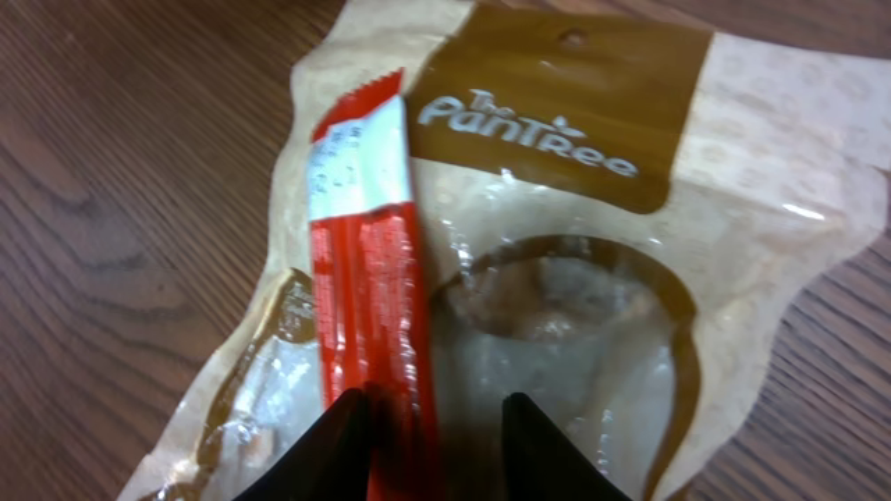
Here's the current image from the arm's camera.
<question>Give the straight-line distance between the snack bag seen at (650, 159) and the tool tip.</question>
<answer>74 mm</answer>
